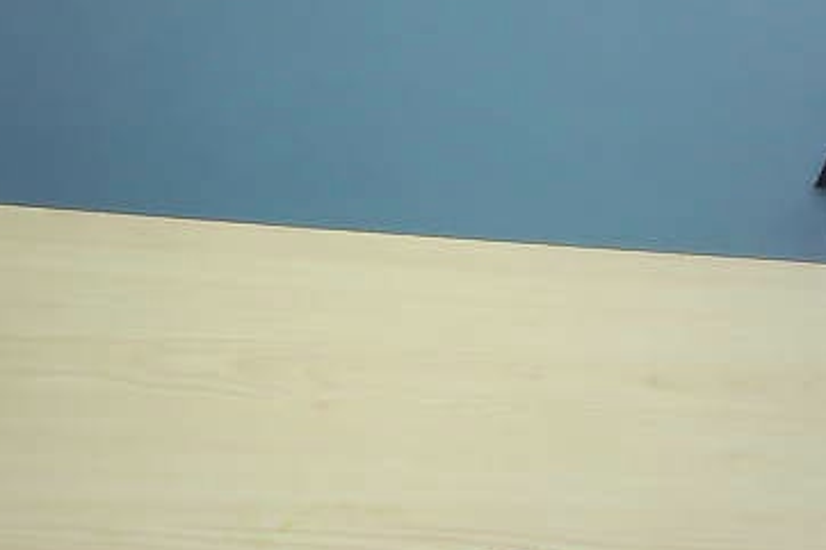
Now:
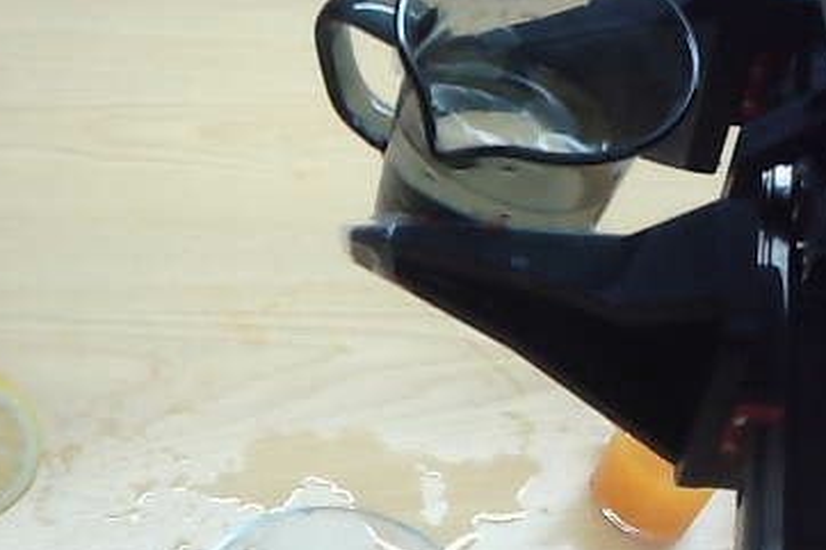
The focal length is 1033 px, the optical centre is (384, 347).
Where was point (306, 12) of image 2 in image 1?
[336, 262]
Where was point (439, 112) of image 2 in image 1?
moved
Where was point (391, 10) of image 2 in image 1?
moved
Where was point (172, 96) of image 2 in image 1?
[211, 333]
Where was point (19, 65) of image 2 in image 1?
[79, 302]
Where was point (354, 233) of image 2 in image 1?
moved
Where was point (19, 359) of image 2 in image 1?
out of view
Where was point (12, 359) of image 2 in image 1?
out of view
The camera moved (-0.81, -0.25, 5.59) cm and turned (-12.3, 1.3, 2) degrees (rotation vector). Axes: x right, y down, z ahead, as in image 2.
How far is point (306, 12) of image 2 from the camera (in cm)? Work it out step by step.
In image 1: (336, 262)
Lens distortion: small
Without the rotation = (336, 262) rotated by (12.3, -1.3, -2) degrees = (303, 33)
Parallax in y = 33 − 12 = 21 px
Pixels from centre = 33 − 347 = -314 px
Depth = (focal length × move down − pixels from centre × move ahead) ÷ parallax = (1033 × (-0.25) − (-314) × 5.59) ÷ 21 = (-258.25 − (-1755.26)) ÷ 21 = 1497.01 ÷ 21 = 71.3 cm
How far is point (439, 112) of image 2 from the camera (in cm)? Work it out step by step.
In image 1: it moved, so can't triangulate
Estimated depth ≈ 20.3 cm
